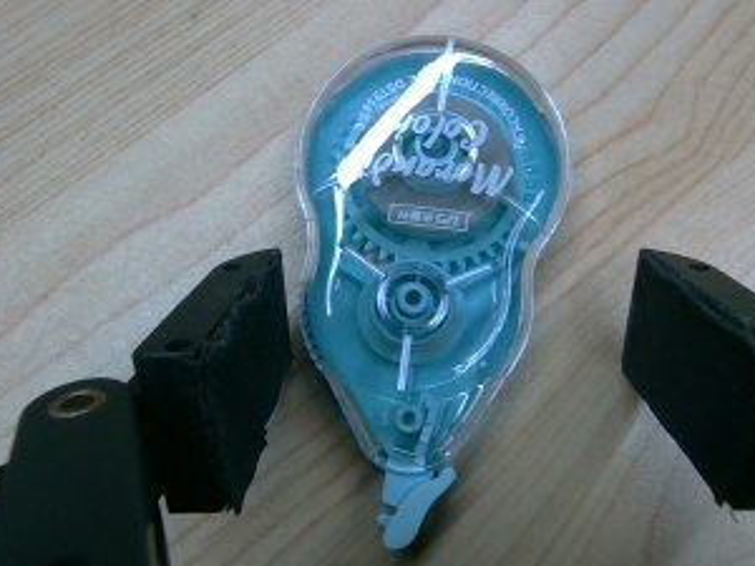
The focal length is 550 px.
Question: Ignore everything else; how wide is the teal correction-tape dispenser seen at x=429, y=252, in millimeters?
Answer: around 37 mm

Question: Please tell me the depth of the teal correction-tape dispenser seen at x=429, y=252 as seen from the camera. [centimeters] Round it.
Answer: around 10 cm

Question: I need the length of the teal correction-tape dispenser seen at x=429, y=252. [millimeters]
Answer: around 80 mm

